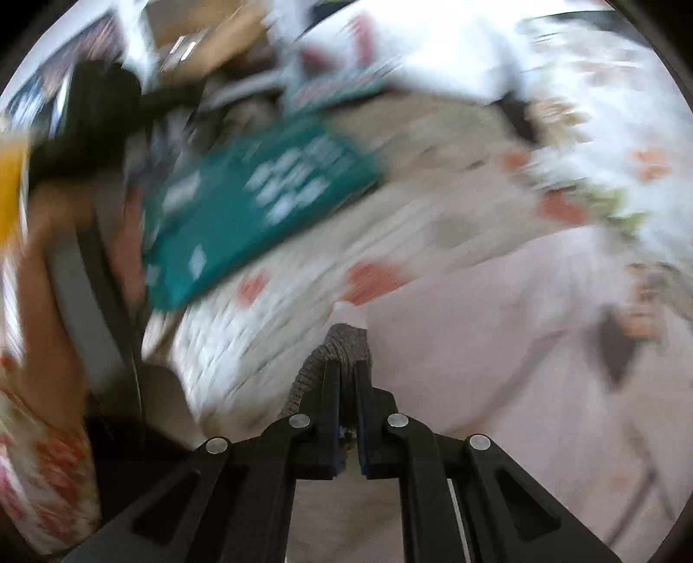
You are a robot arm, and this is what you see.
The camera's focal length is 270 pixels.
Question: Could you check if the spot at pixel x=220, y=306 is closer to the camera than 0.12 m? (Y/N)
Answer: N

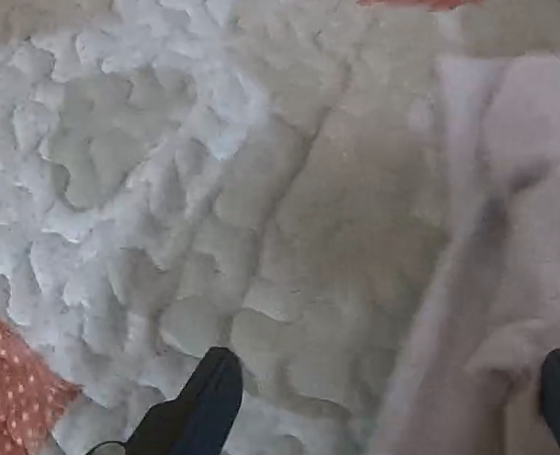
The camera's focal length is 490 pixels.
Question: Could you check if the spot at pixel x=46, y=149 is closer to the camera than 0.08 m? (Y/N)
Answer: N

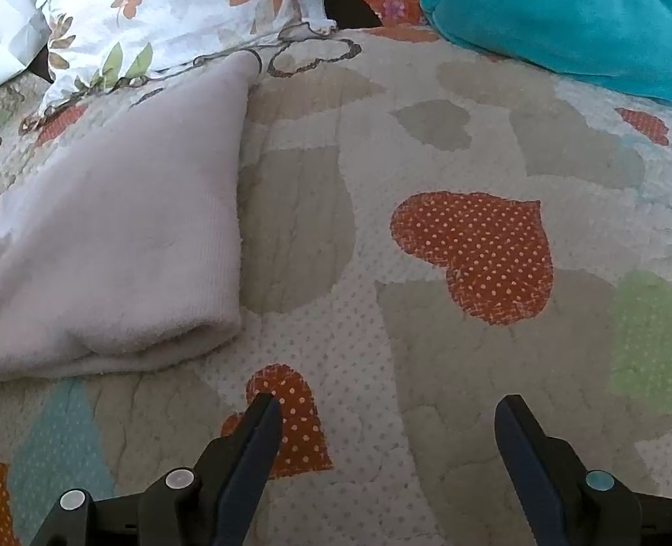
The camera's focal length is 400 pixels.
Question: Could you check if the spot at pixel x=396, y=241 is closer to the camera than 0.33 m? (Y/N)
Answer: Y

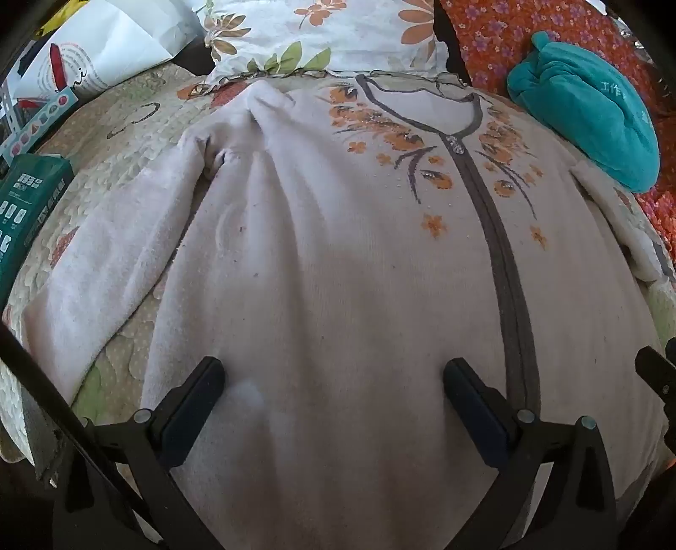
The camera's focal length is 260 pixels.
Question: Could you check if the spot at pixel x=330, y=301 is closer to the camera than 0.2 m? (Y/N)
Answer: Y

